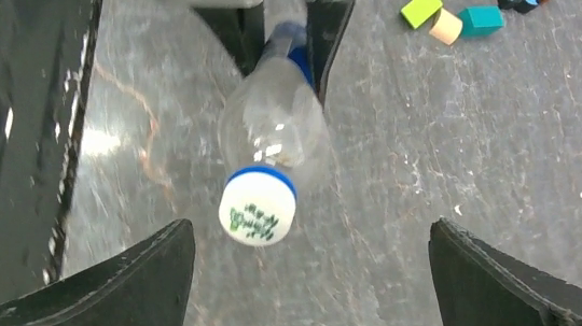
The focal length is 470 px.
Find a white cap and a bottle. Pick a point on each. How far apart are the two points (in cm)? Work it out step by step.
White cap: at (257, 209), depth ≈ 18.4 cm
Bottle: at (273, 133), depth ≈ 21.5 cm
Offset across the image ≈ 3.3 cm
Depth offset = 21.5 − 18.4 = 3.1 cm
Distance = √(offset across the image² + depth offset²) = √(3.3² + 3.1²) = 4.5 cm
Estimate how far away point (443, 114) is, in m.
0.49
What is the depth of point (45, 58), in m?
0.34
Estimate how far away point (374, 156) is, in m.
0.44
